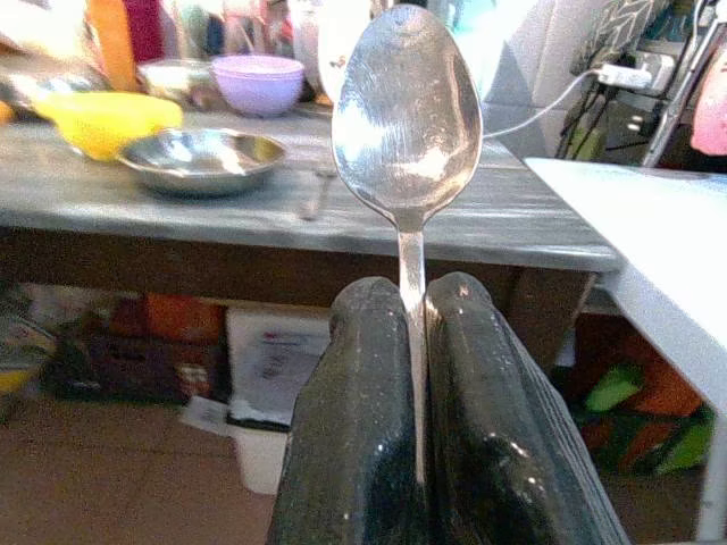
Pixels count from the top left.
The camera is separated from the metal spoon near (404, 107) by 5.0in.
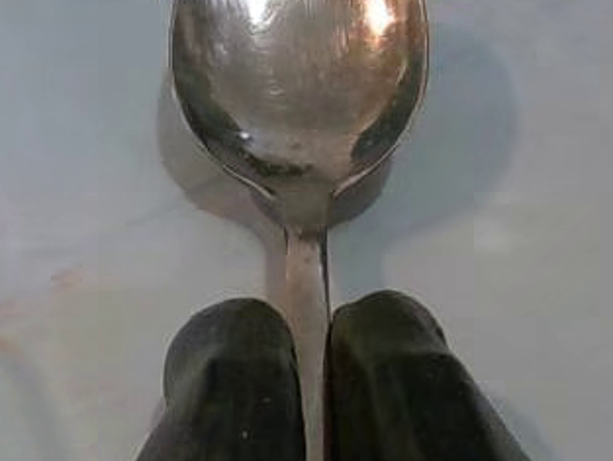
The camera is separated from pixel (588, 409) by 4.2in.
